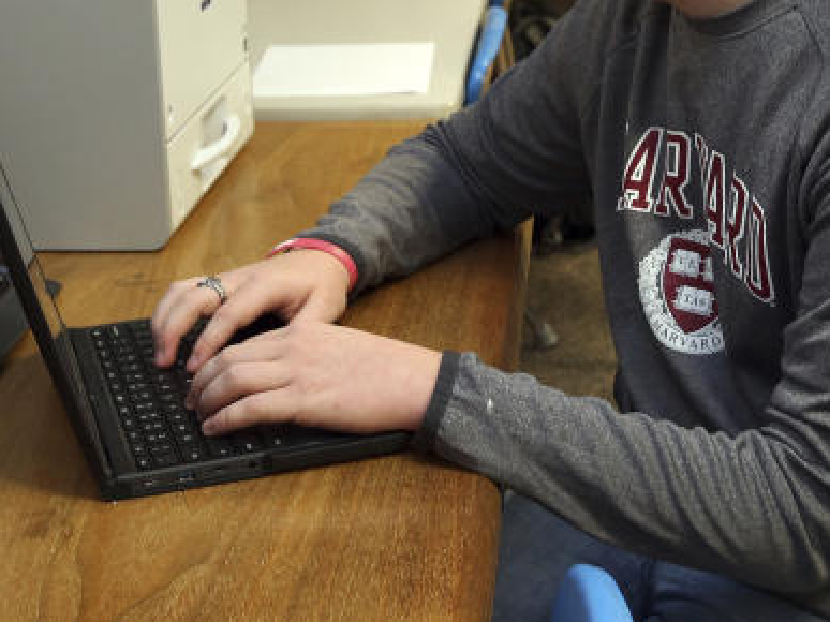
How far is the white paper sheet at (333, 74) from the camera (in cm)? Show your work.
Edge pixels: (253, 73), (434, 69)
Actual size ~ 22.8 cm
Size in the image = sqrt((434 - 253)**2 + (73 - 69)**2) = 181 px
Focal length ~ 1650 px
Depth = focal length * actual size / size in the image = 1650 * 22.8 / 181 = 207.8 cm
